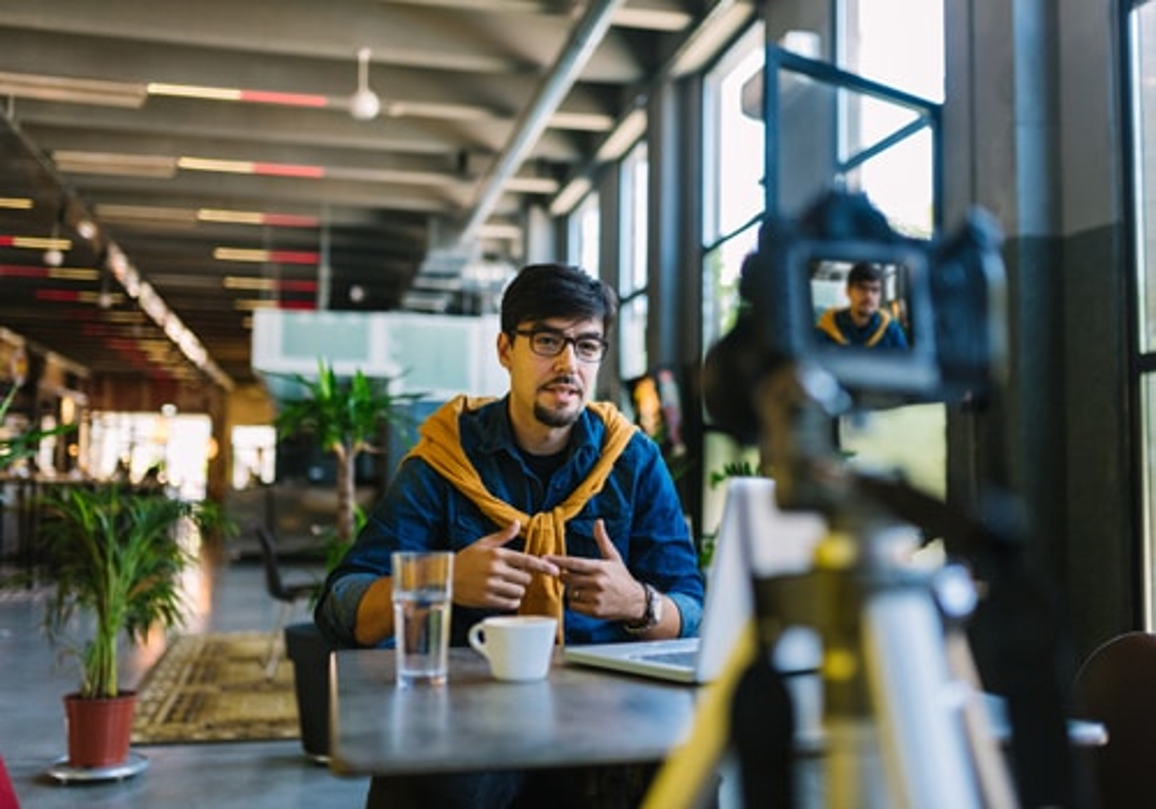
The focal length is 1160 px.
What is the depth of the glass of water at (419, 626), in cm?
129.4
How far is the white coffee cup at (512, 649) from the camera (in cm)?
131.4
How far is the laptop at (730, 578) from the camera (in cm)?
115.3
